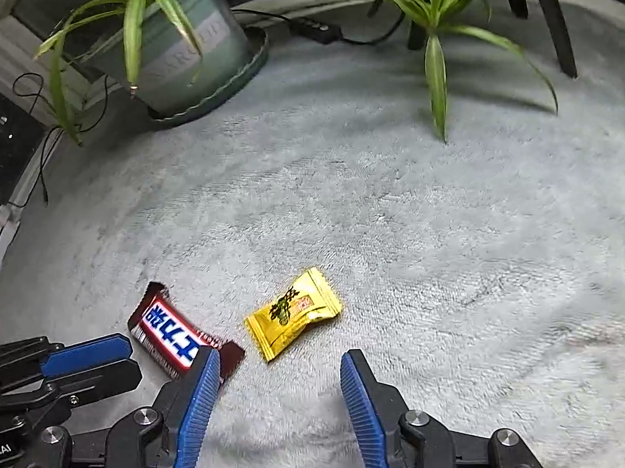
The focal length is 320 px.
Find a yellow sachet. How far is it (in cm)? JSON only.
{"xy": [292, 312], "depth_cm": 15.1}
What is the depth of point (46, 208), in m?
0.410
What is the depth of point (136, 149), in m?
0.309
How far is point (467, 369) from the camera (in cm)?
11.1
